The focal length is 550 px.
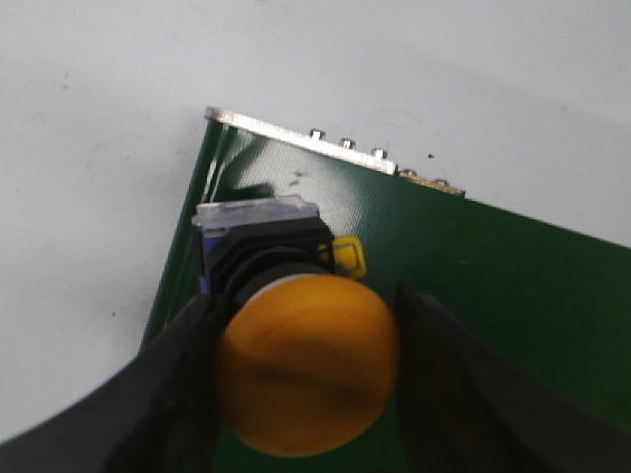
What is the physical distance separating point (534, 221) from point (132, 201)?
0.191 metres

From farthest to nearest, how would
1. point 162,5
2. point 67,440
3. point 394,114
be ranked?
point 394,114 → point 162,5 → point 67,440

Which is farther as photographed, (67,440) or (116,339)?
(116,339)

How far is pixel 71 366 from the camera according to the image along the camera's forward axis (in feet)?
0.921

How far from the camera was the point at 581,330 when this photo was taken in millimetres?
251

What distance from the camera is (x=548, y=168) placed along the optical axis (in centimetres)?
31.5

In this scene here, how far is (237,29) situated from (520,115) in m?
0.164

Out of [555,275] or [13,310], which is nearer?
[555,275]

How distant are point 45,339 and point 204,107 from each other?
5.53 inches

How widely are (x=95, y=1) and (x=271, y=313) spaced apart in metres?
0.227

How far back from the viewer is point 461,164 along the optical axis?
0.306 m

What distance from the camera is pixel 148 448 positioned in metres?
0.072

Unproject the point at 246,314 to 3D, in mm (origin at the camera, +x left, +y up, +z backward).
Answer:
(14, -15, -109)

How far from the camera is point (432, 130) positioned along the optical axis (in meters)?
0.301

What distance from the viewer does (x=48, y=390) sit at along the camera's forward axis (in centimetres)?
28.0

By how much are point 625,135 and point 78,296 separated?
1.037ft

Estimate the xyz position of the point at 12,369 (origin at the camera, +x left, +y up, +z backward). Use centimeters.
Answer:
(15.0, -6.6, -27.6)

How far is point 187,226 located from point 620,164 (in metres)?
0.255

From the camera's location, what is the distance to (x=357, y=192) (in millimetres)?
226

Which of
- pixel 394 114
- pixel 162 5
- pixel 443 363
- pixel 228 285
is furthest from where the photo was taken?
pixel 394 114

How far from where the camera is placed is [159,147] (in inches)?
10.87

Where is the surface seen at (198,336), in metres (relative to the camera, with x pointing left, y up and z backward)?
(0.022, -0.018, -0.102)

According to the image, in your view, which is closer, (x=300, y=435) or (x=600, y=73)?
(x=300, y=435)
